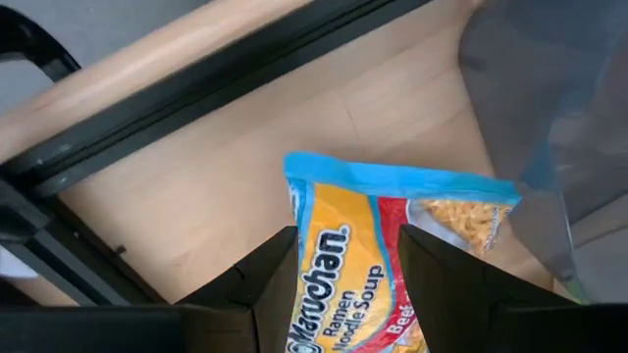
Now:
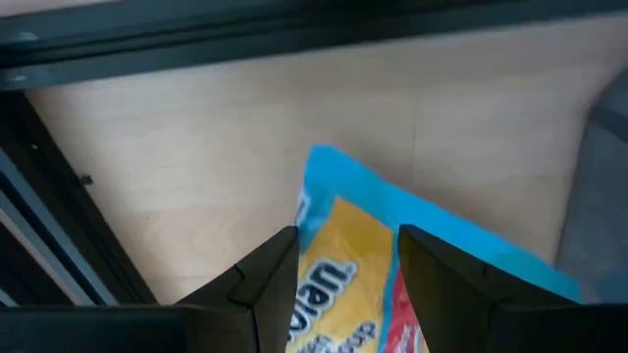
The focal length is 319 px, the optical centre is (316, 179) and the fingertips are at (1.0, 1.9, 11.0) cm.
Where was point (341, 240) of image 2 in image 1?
[331, 212]
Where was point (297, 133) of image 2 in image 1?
[271, 150]
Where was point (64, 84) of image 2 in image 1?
[91, 175]
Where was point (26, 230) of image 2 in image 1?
[80, 299]
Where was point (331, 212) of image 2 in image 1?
[316, 194]
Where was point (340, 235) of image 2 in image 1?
[329, 208]
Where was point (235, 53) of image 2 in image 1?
[207, 108]
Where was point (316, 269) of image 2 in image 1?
[321, 240]
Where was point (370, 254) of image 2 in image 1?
[356, 215]
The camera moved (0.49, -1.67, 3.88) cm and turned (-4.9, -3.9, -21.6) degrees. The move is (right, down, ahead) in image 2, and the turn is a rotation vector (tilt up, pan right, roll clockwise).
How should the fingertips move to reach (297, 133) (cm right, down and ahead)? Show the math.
Match in image 1: (271, 150)
Lens distortion: small
Corrected for the turn = (271, 150) rotated by (4.9, 3.9, 21.6) degrees = (311, 112)
Parallax in y = 112 - 133 = -21 px
Pixels from centre = 112 - 179 = -67 px
Depth = (focal length * move down - pixels from centre * move ahead) / parallax = (319 * (-1.67) - (-67) * 3.88) / (-21) = (-532.73 - (-259.96)) / (-21) = -272.77 / (-21) = 13.0 cm
Right of the camera = (x - centre x) * depth / focal length = (297 - 316) * 13.0 / 319 = -0.8 cm
Down from the camera = (y - centre y) * depth / focal length = (133 - 179) * 13.0 / 319 = -1.9 cm
From the fingertips = (right, down, depth) - fingertips = (-0.8, -1.9, 13.0) - (1.0, 1.9, 11.0) = (-1.8, -3.8, 2.0) cm
If I closed now, would that point be between the fingertips? no
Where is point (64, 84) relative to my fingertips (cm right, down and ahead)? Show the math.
Match in image 1: (91, 175)
Lens distortion: small
Corrected for the turn = (91, 175) rotated by (4.9, 3.9, 21.6) degrees = (140, 72)
Parallax in x = 140 - 64 = 76 px
Pixels from centre = 140 - 316 = -176 px
Depth = (focal length * move right - pixels from centre * move ahead) / parallax = (319 * 0.49 - (-176) * 3.88) / 76 = (156.31 - (-682.88)) / 76 = 839.19 / 76 = 11.0 cm
Right of the camera = (x - centre x) * depth / focal length = (64 - 316) * 11.0 / 319 = -8.7 cm
Down from the camera = (y - centre y) * depth / focal length = (84 - 179) * 11.0 / 319 = -3.3 cm
From the fingertips = (right, down, depth) - fingertips = (-8.7, -3.3, 11.0) - (1.0, 1.9, 11.0) = (-9.7, -5.2, 0.0) cm
If I closed now, would that point be between the fingertips? no
